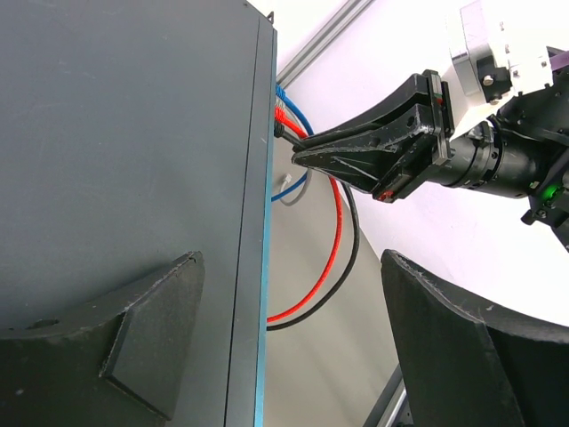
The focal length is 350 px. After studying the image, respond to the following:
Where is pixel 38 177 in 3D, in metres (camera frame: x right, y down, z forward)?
(-0.090, -0.013, 0.124)

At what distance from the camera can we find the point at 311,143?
0.308 m

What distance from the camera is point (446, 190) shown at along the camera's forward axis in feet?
2.457

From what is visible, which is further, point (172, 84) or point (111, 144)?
point (172, 84)

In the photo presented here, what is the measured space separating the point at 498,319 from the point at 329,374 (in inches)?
22.29

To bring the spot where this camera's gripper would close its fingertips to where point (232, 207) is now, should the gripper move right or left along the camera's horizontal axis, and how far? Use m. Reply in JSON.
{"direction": "left", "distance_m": 0.031}

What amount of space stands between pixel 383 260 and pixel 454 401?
2.77 inches

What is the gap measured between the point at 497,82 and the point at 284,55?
694mm

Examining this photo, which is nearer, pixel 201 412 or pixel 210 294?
pixel 201 412

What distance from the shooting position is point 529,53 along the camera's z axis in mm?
199

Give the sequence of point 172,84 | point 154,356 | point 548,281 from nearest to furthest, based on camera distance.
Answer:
point 154,356, point 172,84, point 548,281

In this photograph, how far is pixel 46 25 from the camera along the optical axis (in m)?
0.147

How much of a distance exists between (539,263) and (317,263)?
1.459 feet

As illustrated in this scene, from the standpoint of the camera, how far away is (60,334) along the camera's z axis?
62 mm

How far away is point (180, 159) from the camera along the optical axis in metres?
0.173

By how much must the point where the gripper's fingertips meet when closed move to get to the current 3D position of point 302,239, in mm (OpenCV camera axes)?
(26, 31, 531)

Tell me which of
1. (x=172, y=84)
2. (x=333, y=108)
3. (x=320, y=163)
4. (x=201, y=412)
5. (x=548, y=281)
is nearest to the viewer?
(x=201, y=412)

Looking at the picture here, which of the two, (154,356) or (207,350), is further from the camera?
(207,350)

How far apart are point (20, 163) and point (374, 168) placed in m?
0.246

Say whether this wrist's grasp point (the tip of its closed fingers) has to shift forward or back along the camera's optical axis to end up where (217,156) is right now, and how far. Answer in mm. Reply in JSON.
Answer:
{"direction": "forward", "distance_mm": 43}

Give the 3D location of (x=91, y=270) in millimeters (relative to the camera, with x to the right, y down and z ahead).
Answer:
(-72, 21, 125)

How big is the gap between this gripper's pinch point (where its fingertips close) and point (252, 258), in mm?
40

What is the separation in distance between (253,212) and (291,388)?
422mm

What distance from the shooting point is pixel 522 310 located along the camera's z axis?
73.0 centimetres

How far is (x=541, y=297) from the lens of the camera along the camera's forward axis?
702mm

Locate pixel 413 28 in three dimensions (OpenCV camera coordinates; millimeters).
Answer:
(252, -373, 694)

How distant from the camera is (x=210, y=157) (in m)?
0.188
